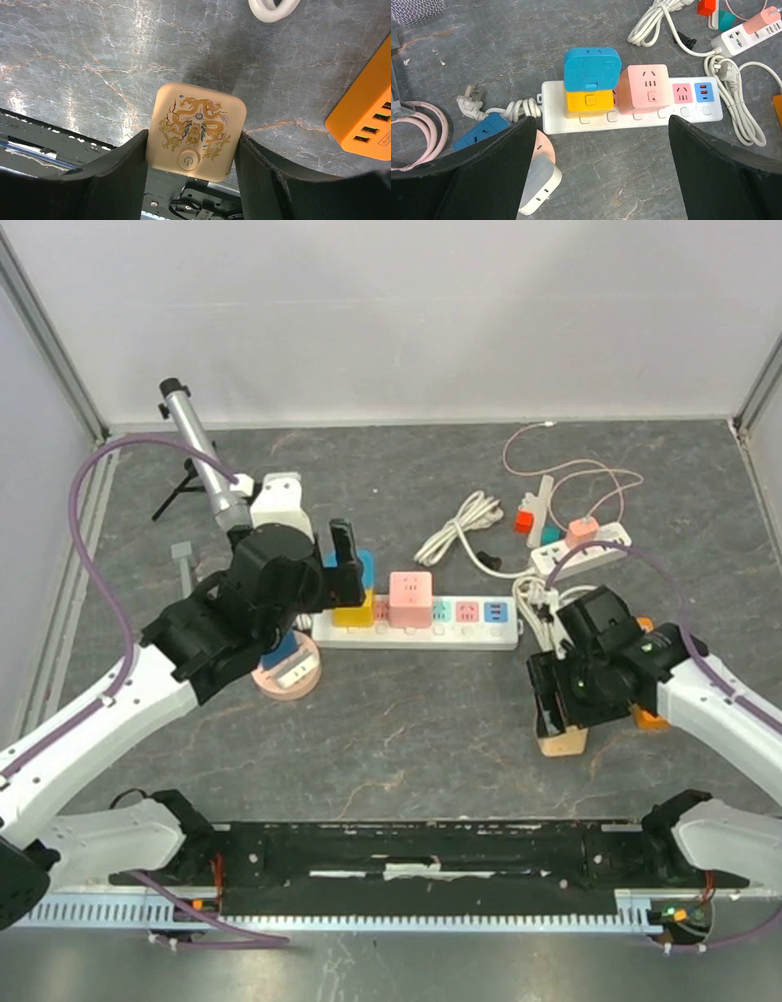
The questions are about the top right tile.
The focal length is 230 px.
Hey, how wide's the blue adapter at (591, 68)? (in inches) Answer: approx. 2.5 in
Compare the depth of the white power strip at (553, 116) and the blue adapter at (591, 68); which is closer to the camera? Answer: the blue adapter
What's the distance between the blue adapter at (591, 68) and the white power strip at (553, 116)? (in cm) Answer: approx. 11.4 cm
